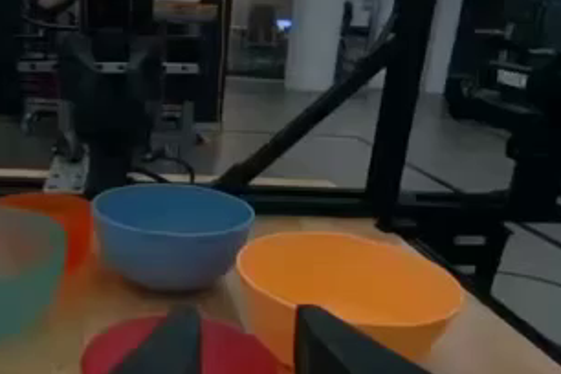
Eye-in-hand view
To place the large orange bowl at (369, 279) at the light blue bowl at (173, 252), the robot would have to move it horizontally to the left in the image.
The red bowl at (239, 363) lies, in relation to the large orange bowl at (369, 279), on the left side of it in the image.
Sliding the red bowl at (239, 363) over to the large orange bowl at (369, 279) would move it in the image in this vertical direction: up.
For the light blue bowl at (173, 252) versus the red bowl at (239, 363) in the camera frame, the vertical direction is up.
